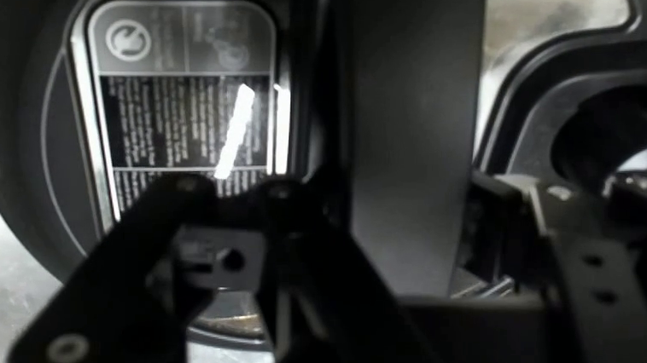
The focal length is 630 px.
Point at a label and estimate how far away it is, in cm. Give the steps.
Pixel: (183, 53)
Opposite edges: (98, 111), (272, 88)
Apparent size = sqrt((272 - 98)^2 + (111 - 88)^2) = 176 px
Real size: about 4.6 cm
Depth = focal length * real size / apparent size = 630 * 4.6 / 176 = 16.5 cm
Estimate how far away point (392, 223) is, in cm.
13.5
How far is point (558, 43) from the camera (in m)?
0.16
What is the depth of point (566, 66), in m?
0.16
